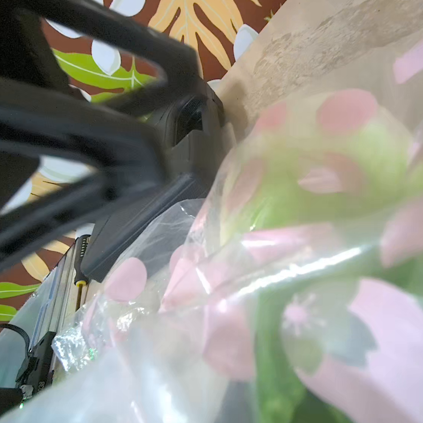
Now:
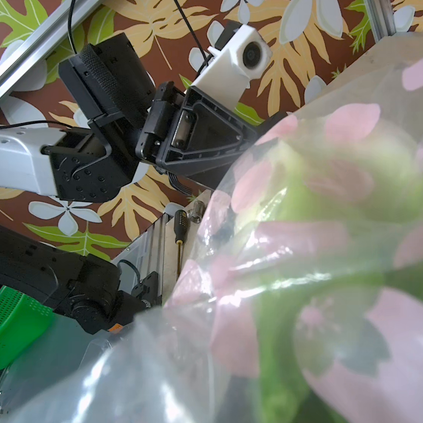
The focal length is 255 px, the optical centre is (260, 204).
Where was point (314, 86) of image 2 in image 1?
[243, 39]
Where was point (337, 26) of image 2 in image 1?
out of view
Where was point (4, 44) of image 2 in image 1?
out of view
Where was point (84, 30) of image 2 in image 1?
out of view
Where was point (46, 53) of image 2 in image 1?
out of view
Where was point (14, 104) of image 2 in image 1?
out of view
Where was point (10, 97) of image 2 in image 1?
out of view
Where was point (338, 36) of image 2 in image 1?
out of view
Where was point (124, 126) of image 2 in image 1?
out of view
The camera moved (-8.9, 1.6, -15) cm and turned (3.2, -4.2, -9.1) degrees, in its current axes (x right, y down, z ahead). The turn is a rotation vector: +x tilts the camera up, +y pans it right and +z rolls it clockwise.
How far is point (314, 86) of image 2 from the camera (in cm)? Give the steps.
Match in image 1: (243, 39)
Lens distortion: small, but non-square pixels can throw off triangulation
Depth by eye ~ 67.4 cm
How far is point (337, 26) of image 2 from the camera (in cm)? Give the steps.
Match in image 1: out of view, so can't triangulate
Depth by eye ~ 61.8 cm
